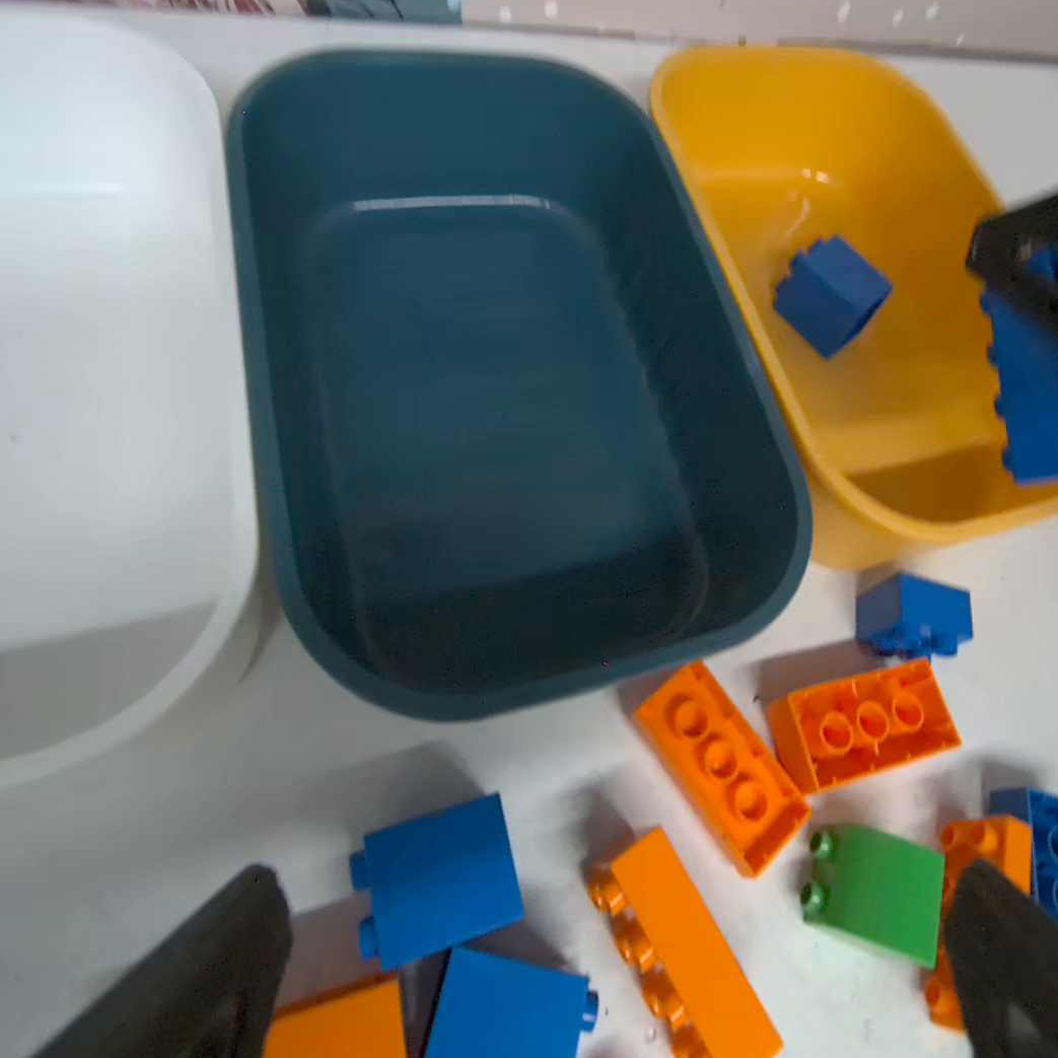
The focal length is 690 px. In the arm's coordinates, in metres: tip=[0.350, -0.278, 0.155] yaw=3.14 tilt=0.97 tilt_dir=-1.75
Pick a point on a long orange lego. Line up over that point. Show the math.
Long orange lego: pixel (755, 810)
Going straight down, the gripper lands at: (509, 896)
Error right in the picture ≈ 0.088 m
Error up in the picture ≈ 0.024 m
Picture right, in the arm's axes = (cos(yaw), sin(yaw)) = (cos(3.14), sin(3.14)) = (-1.000, 0.002)
Picture up, in the arm's axes = (-sin(yaw), cos(yaw)) = (-0.002, -1.000)
Move = error right × picture right + error up × picture up = 0.088 × (-1.000, 0.002) + 0.024 × (-0.002, -1.000) = (-0.088, -0.024) m
Goal = tip + move = (0.350, -0.278) + (-0.088, -0.024) = (0.262, -0.302) m
Length of the move = √((-0.088)² + (-0.024)²) = 0.091 m
Lined up before the move (within 0.02 m)? 0.091 ≥ 0.02, so no
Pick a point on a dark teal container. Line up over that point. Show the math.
Dark teal container: pixel (532, 485)
Going straight down, the gripper lands at: (509, 896)
Error right in the picture ≈ 0.004 m
Error up in the picture ≈ 0.136 m
Picture right, in the arm's axes = (cos(yaw), sin(yaw)) = (cos(3.14), sin(3.14)) = (-1.000, 0.002)
Picture up, in the arm's axes = (-sin(yaw), cos(yaw)) = (-0.002, -1.000)
Move = error right × picture right + error up × picture up = 0.004 × (-1.000, 0.002) + 0.136 × (-0.002, -1.000) = (-0.004, -0.136) m
Goal = tip + move = (0.350, -0.278) + (-0.004, -0.136) = (0.346, -0.414) m
Length of the move = √((-0.004)² + (-0.136)²) = 0.136 m
Lined up before the move (within 0.02 m)? 0.136 ≥ 0.02, so no
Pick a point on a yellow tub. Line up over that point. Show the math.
Yellow tub: pixel (809, 139)
Going straight down, the gripper lands at: (509, 896)
Error right in the picture ≈ 0.145 m
Error up in the picture ≈ 0.344 m
Picture right, in the arm's axes = (cos(yaw), sin(yaw)) = (cos(3.14), sin(3.14)) = (-1.000, 0.002)
Picture up, in the arm's axes = (-sin(yaw), cos(yaw)) = (-0.002, -1.000)
Move = error right × picture right + error up × picture up = 0.145 × (-1.000, 0.002) + 0.344 × (-0.002, -1.000) = (-0.146, -0.344) m
Goal = tip + move = (0.350, -0.278) + (-0.146, -0.344) = (0.204, -0.622) m
Length of the move = √((-0.146)² + (-0.344)²) = 0.374 m
Lined up before the move (within 0.02 m)? 0.374 ≥ 0.02, so no
